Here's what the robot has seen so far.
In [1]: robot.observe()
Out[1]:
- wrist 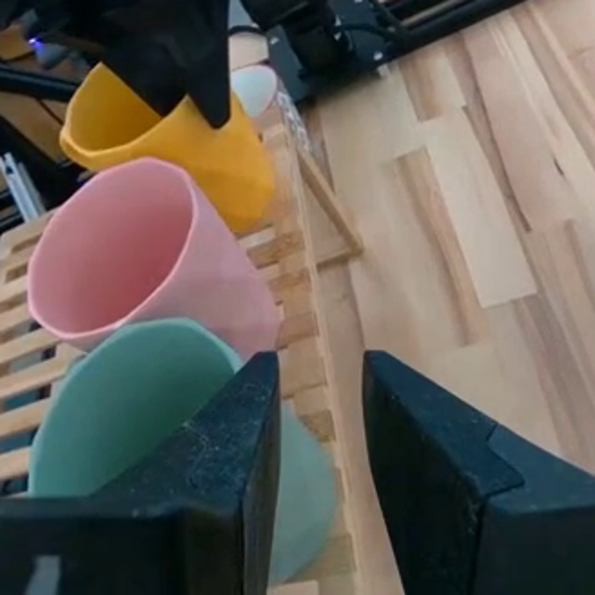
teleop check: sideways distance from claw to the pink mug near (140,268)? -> The off-center distance of the pink mug near (140,268) from the gripper centerline is 7.5 cm to the left.
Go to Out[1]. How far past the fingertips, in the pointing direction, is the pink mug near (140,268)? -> Projected onto the approach axis, the distance from the fingertips to the pink mug near (140,268) comes to 17.6 cm.
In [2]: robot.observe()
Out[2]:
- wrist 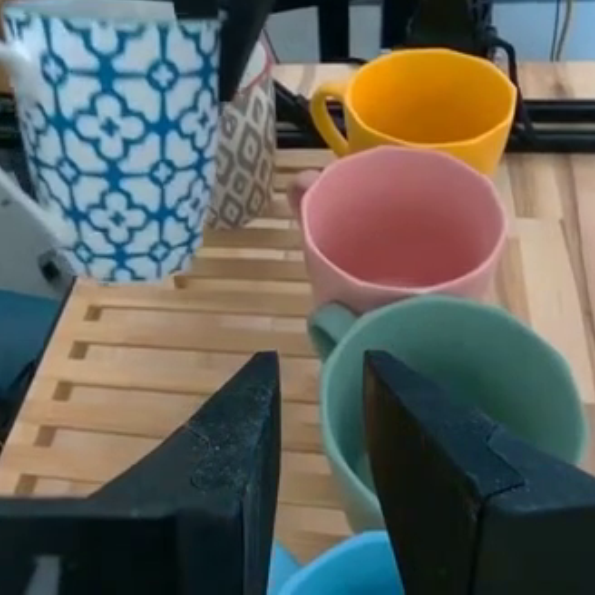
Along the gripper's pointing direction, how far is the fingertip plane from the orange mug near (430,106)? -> The axial distance from the jaws to the orange mug near (430,106) is 25.9 cm.
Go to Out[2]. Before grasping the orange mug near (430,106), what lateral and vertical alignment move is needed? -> To center the orange mug near (430,106) on the tool axis, the gripper moves 8.2 cm to the right and 2.6 cm up.
